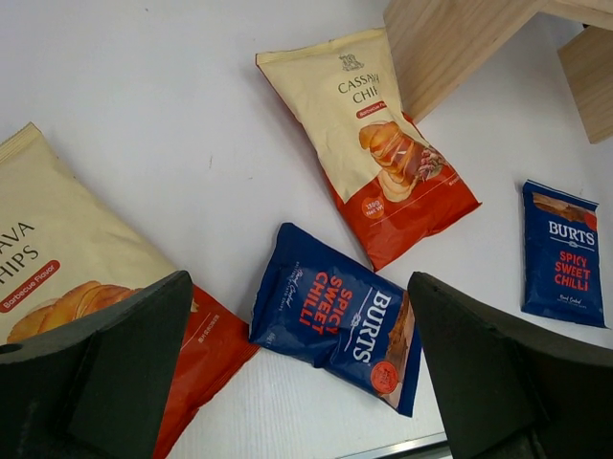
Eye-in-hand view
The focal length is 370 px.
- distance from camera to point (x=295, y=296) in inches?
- 14.4 in.
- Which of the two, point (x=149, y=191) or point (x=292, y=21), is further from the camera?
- Point (x=292, y=21).
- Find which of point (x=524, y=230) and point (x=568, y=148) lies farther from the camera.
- Point (x=568, y=148).
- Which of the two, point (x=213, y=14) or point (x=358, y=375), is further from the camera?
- Point (x=213, y=14).
